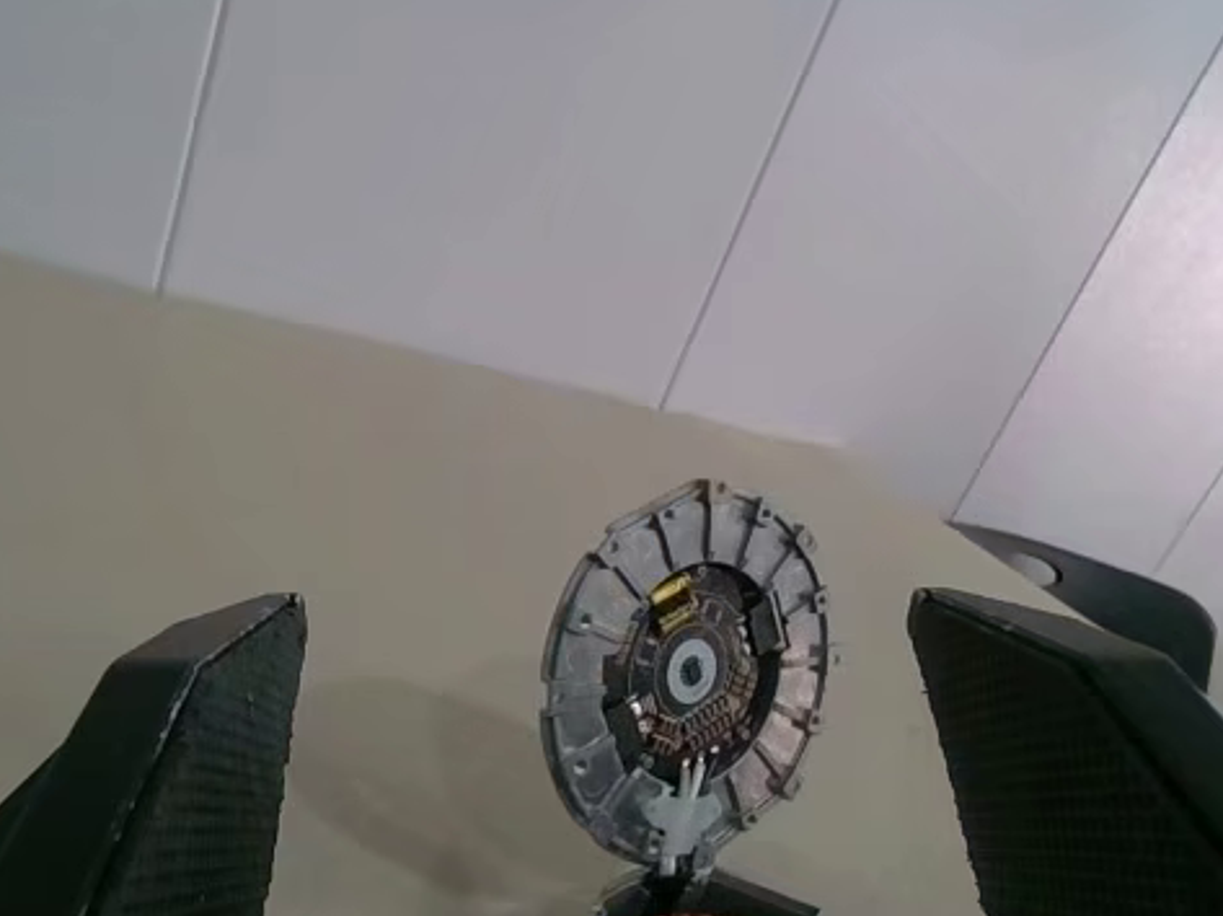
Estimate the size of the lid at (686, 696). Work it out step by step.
Physical span ≈ 9.0 cm
Edges: (686, 485), (686, 868)
Apparent span = 868 - 485 = 383 px
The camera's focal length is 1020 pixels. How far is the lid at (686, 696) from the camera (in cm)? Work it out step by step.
Distance = focal length · physical span / apparent span = 1020 · 9.0 / 383 = 24.0 cm
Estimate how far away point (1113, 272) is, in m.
0.95
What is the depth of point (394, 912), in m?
0.23
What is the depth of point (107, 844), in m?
0.06
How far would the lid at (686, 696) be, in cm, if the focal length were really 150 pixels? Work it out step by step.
Distance = focal length · physical span / apparent span = 150 · 9.0 / 383 = 3.5 cm
